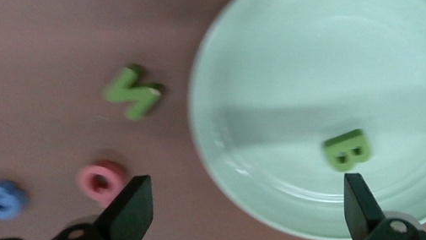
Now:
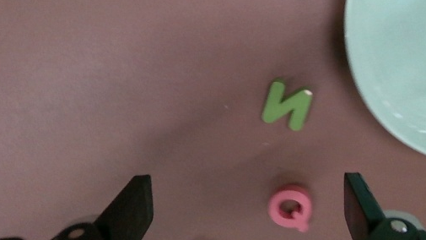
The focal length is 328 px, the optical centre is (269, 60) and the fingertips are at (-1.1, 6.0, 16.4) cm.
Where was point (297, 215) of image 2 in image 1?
[103, 191]
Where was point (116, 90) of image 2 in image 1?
out of view
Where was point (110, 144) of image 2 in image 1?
out of view
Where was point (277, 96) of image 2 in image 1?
[125, 81]
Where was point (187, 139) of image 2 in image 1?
[26, 79]
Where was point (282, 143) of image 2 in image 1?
[116, 124]
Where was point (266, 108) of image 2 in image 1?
[110, 87]
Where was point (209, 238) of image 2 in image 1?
[17, 176]
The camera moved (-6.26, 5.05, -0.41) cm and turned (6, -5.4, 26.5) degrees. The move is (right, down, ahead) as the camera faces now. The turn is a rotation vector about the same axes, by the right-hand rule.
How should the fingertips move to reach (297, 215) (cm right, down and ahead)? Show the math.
Match in image 1: (103, 191)
Lens distortion: small
With the camera's turn undone = (103, 191) rotated by (-6, 5.4, -26.5) degrees = (215, 283)
Disparity in x = 215 - 297 = -82 px
Pixels from centre = 215 - 269 = -54 px
Depth = (focal length * move right - pixels from centre * move ahead) / disparity = (328 * (-6.26) - (-54) * (-0.41)) / (-82) = (-2053.28 - 22.14) / (-82) = -2075.42 / (-82) = 25.3 cm
Right of the camera = (x - centre x) * depth / focal length = (297 - 269) * 25.3 / 328 = 2.2 cm
Down from the camera = (y - centre y) * depth / focal length = (215 - 60) * 25.3 / 328 = 12.0 cm
From the fingertips = (right, down, depth) - fingertips = (2.2, 12.0, 25.3) - (-1.1, 6.0, 16.4) = (3.3, 6.0, 8.9) cm
Would closing now pinch that exact spot? no
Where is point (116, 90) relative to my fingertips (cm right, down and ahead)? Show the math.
Match in image 1: out of view, so can't triangulate
Depth ~ 24.0 cm
Right of the camera = (x - centre x) * depth / focal length = (116 - 269) * 24.0 / 328 = -11.2 cm
Down from the camera = (y - centre y) * depth / focal length = (90 - 60) * 24.0 / 328 = 2.2 cm
From the fingertips = (right, down, depth) - fingertips = (-11.2, 2.2, 24.0) - (-1.1, 6.0, 16.4) = (-10.1, -3.8, 7.6) cm
Would closing now pinch that exact spot? no
